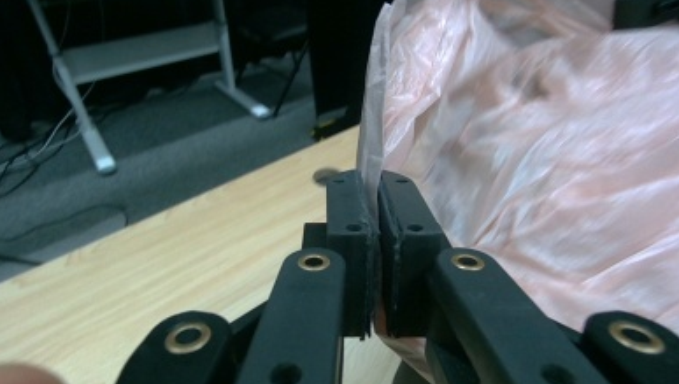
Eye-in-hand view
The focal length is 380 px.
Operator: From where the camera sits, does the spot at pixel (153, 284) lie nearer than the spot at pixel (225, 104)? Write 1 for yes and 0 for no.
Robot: 1
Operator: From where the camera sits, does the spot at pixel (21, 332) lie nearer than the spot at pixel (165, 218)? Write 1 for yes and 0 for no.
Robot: 1
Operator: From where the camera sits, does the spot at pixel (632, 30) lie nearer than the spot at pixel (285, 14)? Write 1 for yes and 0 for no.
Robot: 1
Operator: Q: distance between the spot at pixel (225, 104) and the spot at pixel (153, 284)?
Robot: Approximately 187.3 cm.
